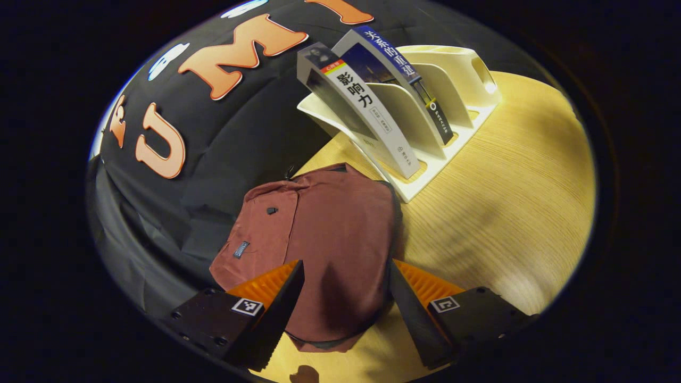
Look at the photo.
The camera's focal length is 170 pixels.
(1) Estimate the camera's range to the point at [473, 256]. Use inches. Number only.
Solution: 4
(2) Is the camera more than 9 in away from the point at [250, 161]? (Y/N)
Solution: Y
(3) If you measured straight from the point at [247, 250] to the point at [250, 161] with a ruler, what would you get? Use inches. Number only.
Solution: 14
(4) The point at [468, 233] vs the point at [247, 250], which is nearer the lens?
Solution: point at [468, 233]
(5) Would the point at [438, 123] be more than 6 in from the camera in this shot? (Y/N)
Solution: Y
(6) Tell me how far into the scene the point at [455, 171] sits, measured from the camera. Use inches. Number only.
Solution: 7
